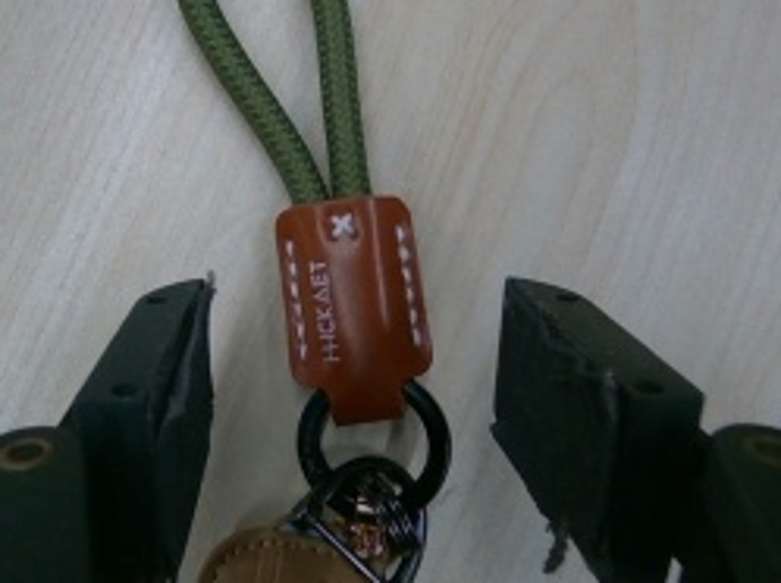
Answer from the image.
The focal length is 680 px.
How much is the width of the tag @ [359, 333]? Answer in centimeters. 2.3 centimeters
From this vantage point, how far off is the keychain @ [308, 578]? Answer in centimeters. 10.8 centimeters
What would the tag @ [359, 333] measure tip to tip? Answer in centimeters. 3.8 centimeters
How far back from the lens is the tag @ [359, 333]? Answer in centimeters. 11.5 centimeters
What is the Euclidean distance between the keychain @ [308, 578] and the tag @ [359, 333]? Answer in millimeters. 40 millimeters
